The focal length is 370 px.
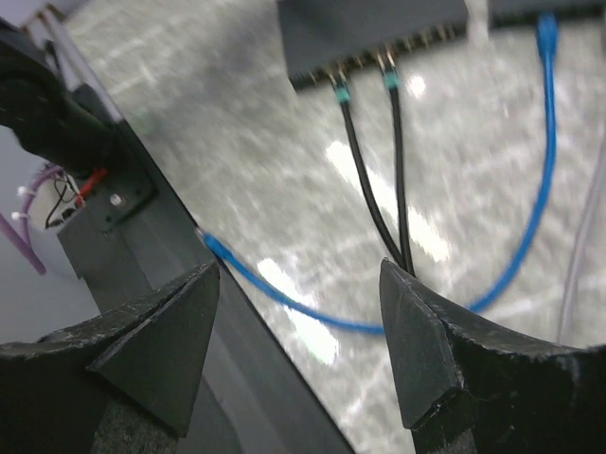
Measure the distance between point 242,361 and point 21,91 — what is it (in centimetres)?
27.0

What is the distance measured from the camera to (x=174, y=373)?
10.2 cm

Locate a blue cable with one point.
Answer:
(324, 319)

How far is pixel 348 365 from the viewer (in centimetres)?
27.0

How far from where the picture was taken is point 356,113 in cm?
33.0

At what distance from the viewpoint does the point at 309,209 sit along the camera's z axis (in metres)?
0.316

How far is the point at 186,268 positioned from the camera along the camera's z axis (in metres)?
0.330

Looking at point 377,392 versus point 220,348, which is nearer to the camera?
point 377,392

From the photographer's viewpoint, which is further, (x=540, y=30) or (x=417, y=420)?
(x=540, y=30)

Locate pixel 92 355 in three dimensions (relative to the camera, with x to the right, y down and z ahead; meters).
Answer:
(-0.038, 0.023, 0.065)

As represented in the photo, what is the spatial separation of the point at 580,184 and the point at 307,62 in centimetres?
23.8

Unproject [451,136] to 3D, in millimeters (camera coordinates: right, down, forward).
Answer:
(113, -71, 299)

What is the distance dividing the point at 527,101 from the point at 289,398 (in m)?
0.292

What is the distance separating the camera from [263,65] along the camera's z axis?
1.242ft

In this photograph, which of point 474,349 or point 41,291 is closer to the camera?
point 474,349

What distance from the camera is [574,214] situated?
0.840 ft

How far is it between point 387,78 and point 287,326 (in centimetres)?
22.2

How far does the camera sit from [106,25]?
478mm
